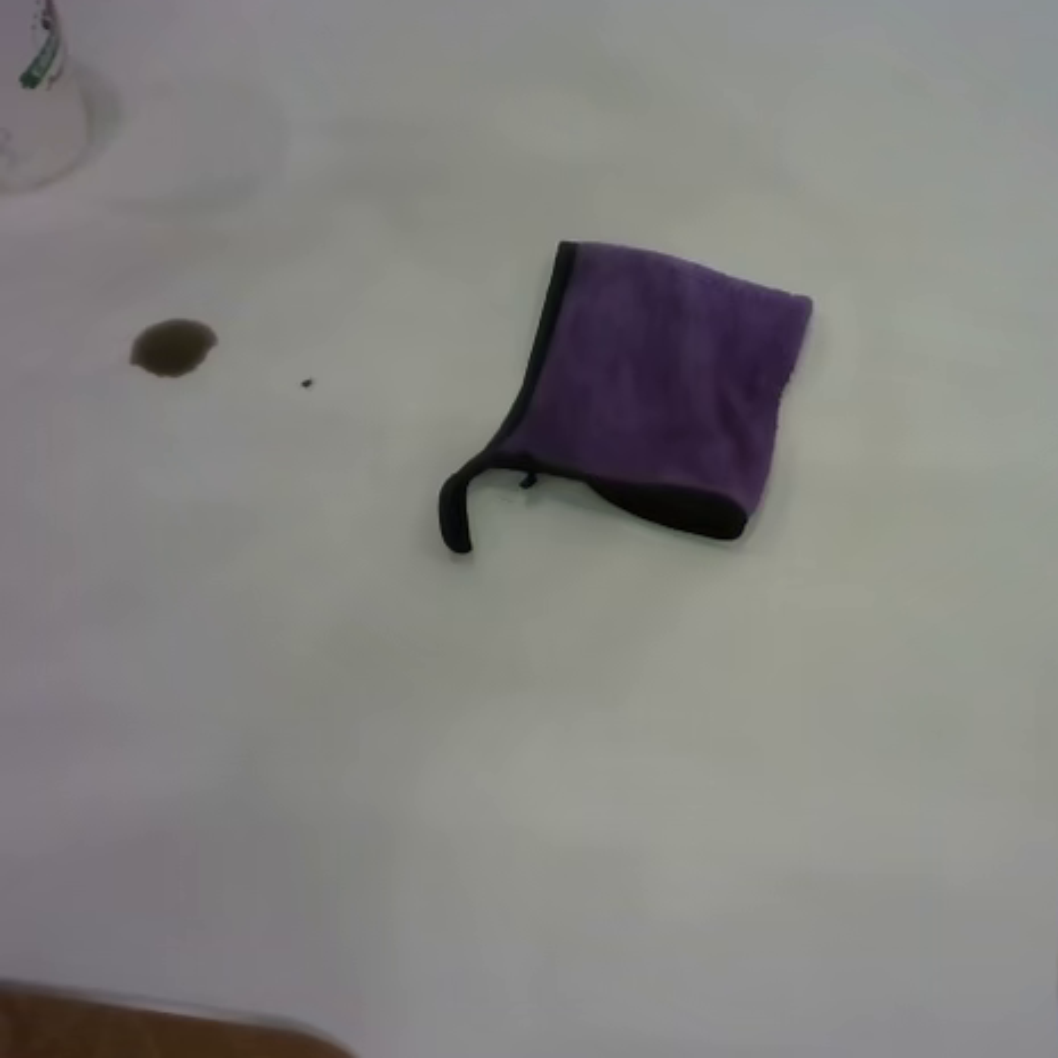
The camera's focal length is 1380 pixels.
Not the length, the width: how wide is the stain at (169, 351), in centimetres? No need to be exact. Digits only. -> 3
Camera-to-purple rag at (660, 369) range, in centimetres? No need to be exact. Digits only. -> 57
